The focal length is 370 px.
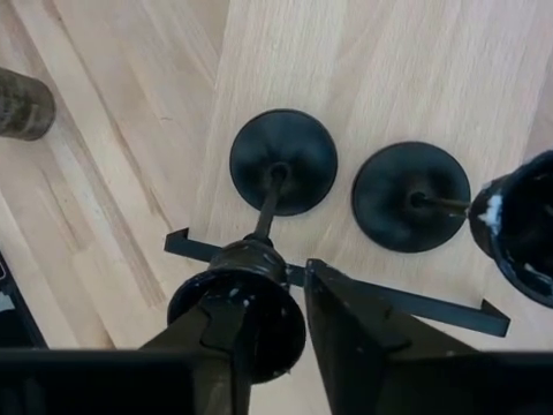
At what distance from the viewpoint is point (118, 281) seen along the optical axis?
1.432 feet

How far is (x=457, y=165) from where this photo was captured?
230mm

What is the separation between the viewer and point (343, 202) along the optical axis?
24.9 centimetres

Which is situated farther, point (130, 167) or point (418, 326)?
point (130, 167)

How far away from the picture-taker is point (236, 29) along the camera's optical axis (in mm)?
251

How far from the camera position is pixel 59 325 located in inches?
17.81

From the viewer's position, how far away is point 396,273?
0.247m

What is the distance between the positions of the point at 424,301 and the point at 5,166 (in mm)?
501

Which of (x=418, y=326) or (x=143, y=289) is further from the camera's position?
(x=143, y=289)

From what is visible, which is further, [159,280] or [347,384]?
[159,280]

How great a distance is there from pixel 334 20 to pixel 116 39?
289mm

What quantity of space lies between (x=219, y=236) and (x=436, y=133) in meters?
0.155

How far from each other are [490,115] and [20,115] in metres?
0.439

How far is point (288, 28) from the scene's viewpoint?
9.69 inches

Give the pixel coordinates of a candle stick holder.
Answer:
(270, 186)

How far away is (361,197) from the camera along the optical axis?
0.239 metres

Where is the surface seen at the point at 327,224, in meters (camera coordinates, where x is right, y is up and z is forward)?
(0.033, -0.011, 0.251)

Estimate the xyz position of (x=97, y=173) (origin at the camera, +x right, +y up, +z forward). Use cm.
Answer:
(-21.6, 4.1, 42.9)
